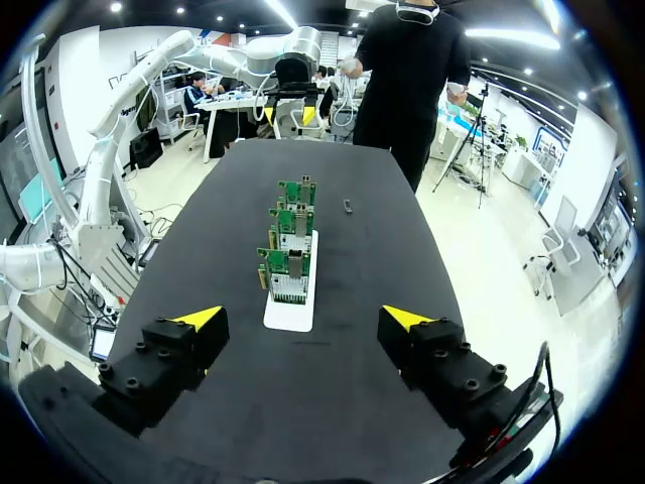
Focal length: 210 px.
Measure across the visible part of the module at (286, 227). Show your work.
Physical size ≈ 19.4 cm
Endpoints: (280, 301), (290, 182)
Size in the image = √((290 − 280)² + (301 − 182)²) = 119 px
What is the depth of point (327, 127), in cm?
262.4
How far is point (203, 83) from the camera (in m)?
2.273
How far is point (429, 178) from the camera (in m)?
2.296
